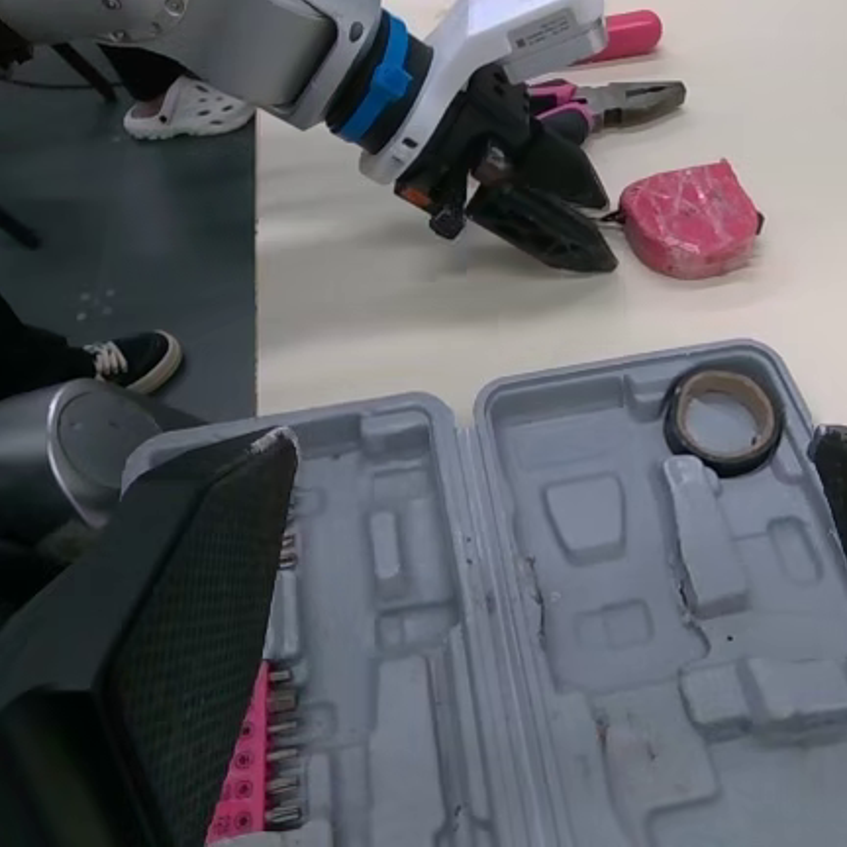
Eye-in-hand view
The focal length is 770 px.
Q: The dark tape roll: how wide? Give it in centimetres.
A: Probably around 4.3 centimetres.
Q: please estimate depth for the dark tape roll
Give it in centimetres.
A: About 29.4 centimetres.
